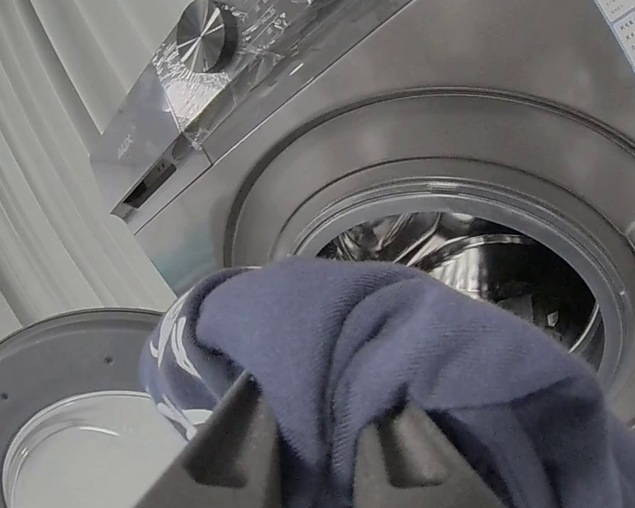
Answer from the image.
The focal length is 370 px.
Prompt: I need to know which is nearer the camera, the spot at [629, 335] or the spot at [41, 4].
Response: spot at [629, 335]

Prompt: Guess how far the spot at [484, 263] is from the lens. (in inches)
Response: 23.2

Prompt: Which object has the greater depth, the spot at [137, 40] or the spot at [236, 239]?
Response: spot at [137, 40]

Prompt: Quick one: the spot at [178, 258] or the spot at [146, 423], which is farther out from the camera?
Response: spot at [178, 258]

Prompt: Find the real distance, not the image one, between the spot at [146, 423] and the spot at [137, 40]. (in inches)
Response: 39.7

